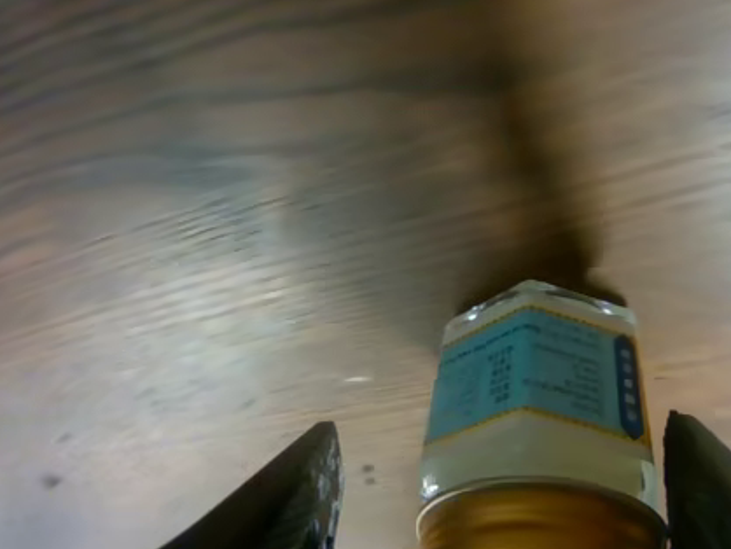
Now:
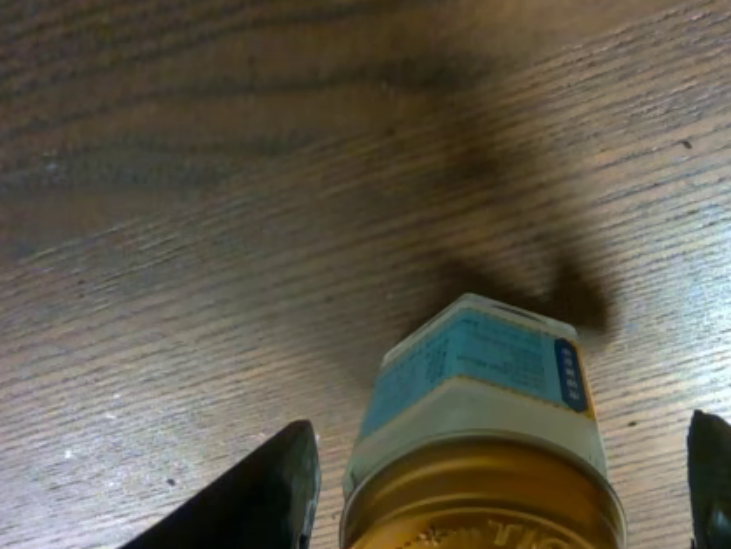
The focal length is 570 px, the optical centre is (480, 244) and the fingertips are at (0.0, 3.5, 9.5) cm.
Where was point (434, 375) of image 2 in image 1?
[499, 393]
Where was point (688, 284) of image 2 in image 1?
out of view
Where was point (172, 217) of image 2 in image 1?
[204, 212]
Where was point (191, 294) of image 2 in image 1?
[240, 272]
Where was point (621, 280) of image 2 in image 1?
[676, 266]
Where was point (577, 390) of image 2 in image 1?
[635, 408]
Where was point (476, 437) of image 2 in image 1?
[535, 484]
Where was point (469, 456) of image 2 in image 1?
[528, 506]
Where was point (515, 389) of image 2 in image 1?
[575, 418]
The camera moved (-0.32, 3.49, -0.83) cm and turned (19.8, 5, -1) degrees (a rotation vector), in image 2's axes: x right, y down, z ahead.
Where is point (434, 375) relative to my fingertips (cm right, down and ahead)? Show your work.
Match in image 1: (499, 393)
Lens distortion: small
With the camera's turn undone = (499, 393) rotated by (-19.8, -5, 1) degrees = (443, 635)
Disparity in y = 635 − 375 = 260 px
Pixels from centre = 635 − 244 = 391 px
Depth = (focal length × move down − pixels from centre × move ahead) ÷ disparity = (570 × 3.49 − 391 × (-0.83)) ÷ 260 = (1989.3 − (-324.53)) ÷ 260 = 2313.83 ÷ 260 = 8.9 cm
Right of the camera = (x − centre x) × depth ÷ focal length = (434 − 480) × 8.9 ÷ 570 = -0.7 cm
Down from the camera = (y − centre y) × depth ÷ focal length = (375 − 244) × 8.9 ÷ 570 = 2.0 cm
Offset = (right, down, depth) − fingertips = (-0.7, 2.0, 8.9) − (0.0, 3.5, 9.5) = (-0.7, -1.5, -0.6) cm
Would closing now pinch that exact spot? maybe
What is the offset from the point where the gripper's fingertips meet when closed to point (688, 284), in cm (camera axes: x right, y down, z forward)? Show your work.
Match in image 1: out of view, so can't triangulate
Estimated depth ≈ 11.1 cm
Right of the camera = (x − centre x) × depth ÷ focal length = (688 − 480) × 11.1 ÷ 570 = 4.1 cm
Down from the camera = (y − centre y) × depth ÷ focal length = (284 − 244) × 11.1 ÷ 570 = 0.8 cm
Offset = (right, down, depth) − fingertips = (4.1, 0.8, 11.1) − (0.0, 3.5, 9.5) = (4.1, -2.7, 1.6) cm
Would closing now pinch that exact spot? no
